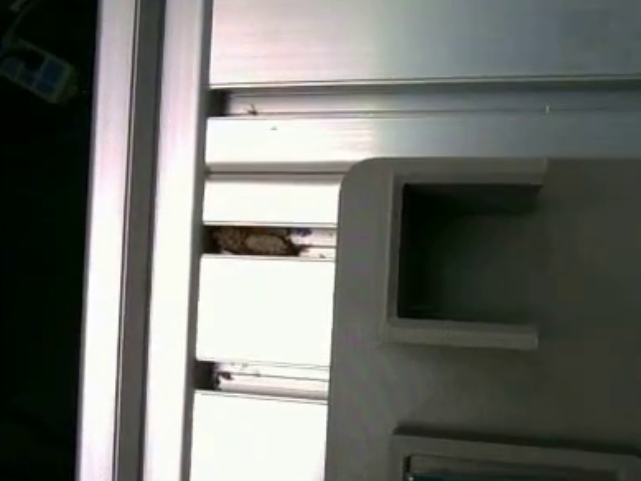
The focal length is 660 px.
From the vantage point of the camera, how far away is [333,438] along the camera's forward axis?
6.74 inches

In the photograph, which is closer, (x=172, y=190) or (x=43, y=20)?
(x=172, y=190)

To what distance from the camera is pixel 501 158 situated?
173mm

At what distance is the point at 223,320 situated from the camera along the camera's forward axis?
0.187 m

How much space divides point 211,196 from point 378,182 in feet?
0.162

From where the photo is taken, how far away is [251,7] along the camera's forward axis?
0.196m

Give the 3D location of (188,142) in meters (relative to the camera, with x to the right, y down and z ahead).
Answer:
(-0.039, -0.028, 0.194)

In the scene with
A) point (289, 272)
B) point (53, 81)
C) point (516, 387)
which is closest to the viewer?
point (516, 387)

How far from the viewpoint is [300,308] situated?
7.20 inches

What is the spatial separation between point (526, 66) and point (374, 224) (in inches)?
2.25

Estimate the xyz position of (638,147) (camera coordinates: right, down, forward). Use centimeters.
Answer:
(8.0, -2.3, 17.1)

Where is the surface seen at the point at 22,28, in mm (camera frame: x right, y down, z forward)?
(-507, -359, 1126)

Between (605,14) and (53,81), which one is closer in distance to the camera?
(605,14)

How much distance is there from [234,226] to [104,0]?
3.12 inches

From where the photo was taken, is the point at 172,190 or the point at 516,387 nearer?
the point at 516,387

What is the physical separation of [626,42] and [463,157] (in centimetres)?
4.9

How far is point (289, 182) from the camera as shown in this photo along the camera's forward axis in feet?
0.619

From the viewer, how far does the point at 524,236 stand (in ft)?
0.554

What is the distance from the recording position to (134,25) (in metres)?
0.199

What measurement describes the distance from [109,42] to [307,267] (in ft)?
0.298

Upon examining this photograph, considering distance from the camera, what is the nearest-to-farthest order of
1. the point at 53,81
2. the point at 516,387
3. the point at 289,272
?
the point at 516,387 < the point at 289,272 < the point at 53,81

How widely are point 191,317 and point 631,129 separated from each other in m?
0.128

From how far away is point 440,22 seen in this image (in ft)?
0.607
